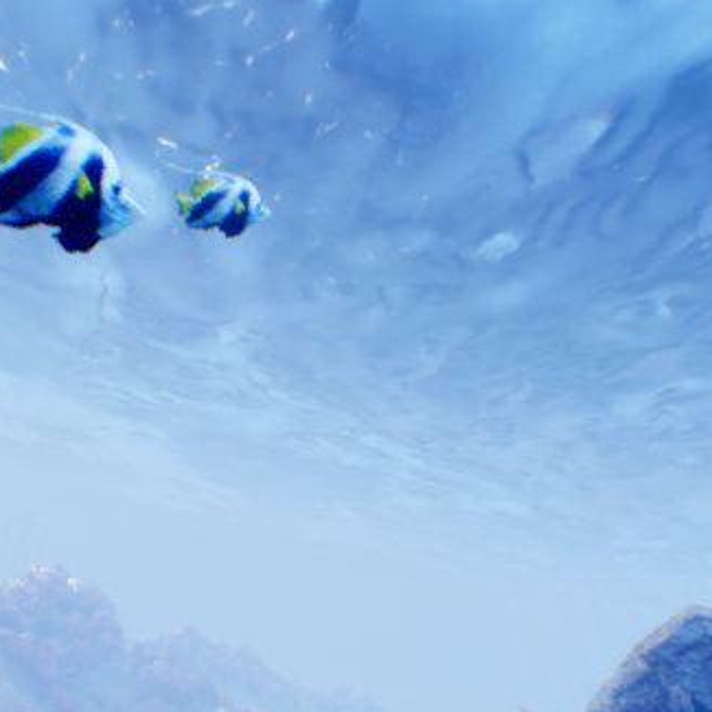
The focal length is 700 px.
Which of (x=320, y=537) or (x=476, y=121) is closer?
(x=476, y=121)

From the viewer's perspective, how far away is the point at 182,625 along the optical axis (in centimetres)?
2899

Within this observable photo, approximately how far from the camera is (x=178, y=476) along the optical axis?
50.8 metres

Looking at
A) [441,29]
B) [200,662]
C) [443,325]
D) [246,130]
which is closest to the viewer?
[441,29]

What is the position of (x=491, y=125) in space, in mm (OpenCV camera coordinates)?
(2242, -3716, 12213)

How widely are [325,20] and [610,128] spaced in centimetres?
476

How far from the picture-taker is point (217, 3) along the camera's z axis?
11.0 metres

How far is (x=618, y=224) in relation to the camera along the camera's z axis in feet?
45.9

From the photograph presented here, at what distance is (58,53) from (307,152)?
452 centimetres

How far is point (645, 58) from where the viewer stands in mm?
10458

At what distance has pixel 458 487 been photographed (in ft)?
122

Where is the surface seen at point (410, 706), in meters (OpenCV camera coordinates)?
(3.88, 25.05, 47.23)

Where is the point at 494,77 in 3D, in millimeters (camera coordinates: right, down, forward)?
(2088, -4134, 11286)

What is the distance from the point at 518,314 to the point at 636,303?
2822mm

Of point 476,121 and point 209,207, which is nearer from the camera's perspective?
point 209,207

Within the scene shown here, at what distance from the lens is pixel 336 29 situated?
36.1 ft

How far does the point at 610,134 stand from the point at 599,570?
5094cm

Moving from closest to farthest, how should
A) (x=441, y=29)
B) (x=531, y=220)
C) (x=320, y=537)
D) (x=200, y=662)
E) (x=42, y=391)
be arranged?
(x=441, y=29), (x=531, y=220), (x=200, y=662), (x=42, y=391), (x=320, y=537)

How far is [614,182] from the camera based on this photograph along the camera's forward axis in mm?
12926

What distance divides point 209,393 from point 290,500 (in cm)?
2398

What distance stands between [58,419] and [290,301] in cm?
2601

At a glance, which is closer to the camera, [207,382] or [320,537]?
[207,382]

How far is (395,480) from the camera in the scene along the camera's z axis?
127ft
